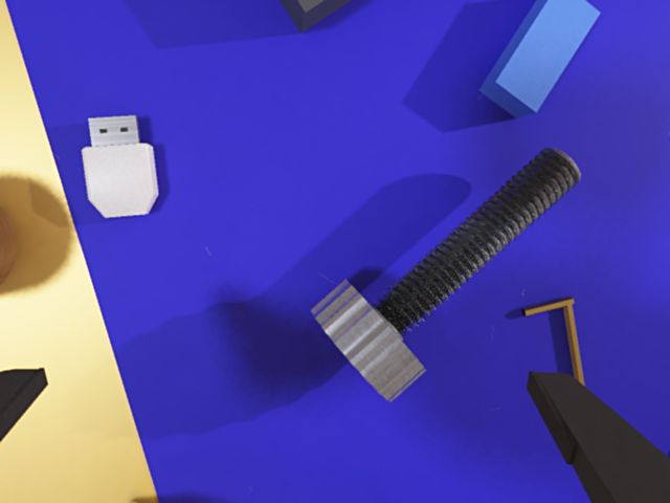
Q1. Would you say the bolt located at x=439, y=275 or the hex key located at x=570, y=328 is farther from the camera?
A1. The hex key

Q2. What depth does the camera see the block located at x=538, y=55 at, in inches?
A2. 6.7 in

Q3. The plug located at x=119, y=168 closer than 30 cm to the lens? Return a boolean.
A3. True

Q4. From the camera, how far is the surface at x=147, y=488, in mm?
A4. 182 mm

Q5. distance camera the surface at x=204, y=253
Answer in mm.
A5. 176 mm

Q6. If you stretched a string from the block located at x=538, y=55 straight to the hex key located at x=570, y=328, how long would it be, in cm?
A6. 9.8 cm

